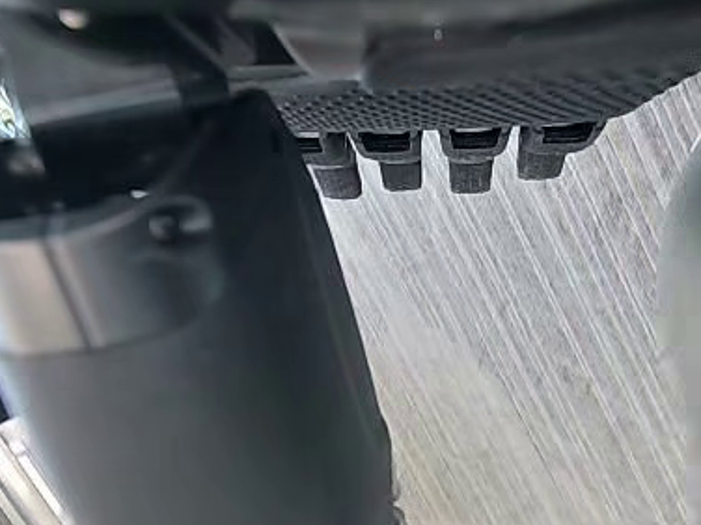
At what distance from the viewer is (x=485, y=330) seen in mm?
925

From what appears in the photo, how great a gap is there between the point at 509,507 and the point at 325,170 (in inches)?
43.77

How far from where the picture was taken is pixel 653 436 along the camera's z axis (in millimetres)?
762

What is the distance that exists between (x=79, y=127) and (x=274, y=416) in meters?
0.030

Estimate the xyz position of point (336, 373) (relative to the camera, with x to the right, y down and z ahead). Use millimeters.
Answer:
(-1, 11, 58)

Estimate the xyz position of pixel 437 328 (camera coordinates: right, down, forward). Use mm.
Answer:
(160, 121, 1011)

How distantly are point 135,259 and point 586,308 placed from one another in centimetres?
80.5

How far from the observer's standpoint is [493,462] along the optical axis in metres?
1.042

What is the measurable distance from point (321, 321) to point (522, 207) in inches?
30.36

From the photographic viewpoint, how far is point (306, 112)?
92 millimetres

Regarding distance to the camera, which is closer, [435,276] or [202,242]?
[202,242]

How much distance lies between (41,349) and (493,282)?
0.863 metres

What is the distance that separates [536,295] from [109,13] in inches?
32.72

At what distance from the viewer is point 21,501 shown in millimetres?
1165

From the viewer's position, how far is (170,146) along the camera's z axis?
5.2 cm

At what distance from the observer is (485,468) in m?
1.066

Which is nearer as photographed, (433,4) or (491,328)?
(433,4)

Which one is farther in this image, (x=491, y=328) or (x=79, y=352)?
(x=491, y=328)

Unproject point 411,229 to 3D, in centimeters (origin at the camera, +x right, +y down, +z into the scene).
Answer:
(10.6, -5.7, 96.2)

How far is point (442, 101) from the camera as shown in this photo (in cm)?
8.5

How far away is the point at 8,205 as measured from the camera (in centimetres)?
5.0
